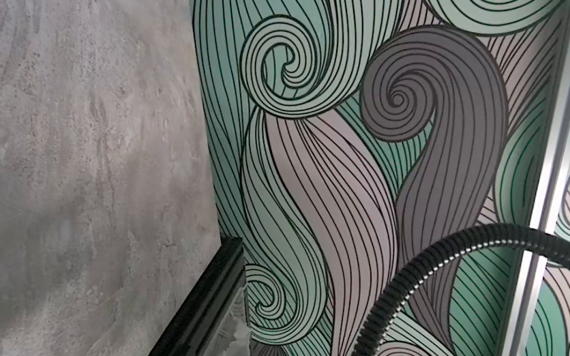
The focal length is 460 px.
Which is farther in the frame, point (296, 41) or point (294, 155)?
point (294, 155)

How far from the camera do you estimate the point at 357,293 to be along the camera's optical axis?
26.64 inches

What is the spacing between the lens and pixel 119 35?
0.38 m

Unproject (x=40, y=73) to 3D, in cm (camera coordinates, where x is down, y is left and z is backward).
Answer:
(-5.9, 15.2, -29.5)

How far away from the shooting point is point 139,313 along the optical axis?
40.2cm

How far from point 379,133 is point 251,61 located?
7.07 inches

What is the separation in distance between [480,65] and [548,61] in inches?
2.80

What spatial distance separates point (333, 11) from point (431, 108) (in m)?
0.16

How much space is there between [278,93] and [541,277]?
408 mm

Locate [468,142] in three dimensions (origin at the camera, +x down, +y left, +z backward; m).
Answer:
(-0.037, -0.225, -0.576)

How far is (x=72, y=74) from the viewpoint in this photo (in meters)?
0.32

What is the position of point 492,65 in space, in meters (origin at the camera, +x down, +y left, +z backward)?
(-0.115, -0.236, -0.545)

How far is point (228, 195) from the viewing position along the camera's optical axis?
0.66 metres

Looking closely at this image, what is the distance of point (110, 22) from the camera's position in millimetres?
368

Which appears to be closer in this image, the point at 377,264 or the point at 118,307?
the point at 118,307

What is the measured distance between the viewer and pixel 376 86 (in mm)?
574

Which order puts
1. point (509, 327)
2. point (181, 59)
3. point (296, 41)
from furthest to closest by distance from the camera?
point (509, 327) > point (296, 41) > point (181, 59)

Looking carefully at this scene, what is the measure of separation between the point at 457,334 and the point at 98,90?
0.58m

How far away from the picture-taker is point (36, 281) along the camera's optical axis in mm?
285

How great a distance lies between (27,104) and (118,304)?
16.6 cm

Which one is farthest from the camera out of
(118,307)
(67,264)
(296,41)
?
(296,41)

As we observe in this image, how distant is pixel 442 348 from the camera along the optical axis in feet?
2.23
